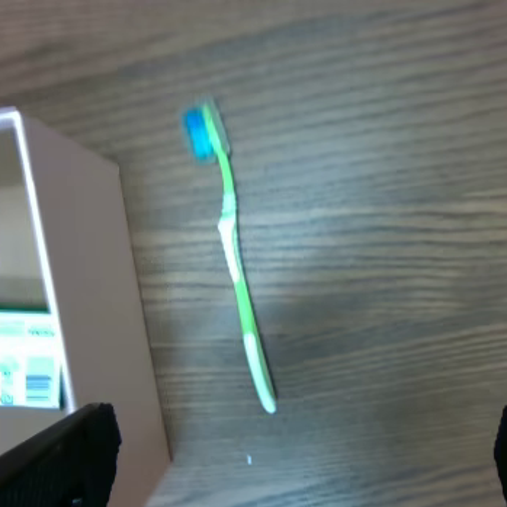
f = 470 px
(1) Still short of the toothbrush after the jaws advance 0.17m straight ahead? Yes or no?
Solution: yes
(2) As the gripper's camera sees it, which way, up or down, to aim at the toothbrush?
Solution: up
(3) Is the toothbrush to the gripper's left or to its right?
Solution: left
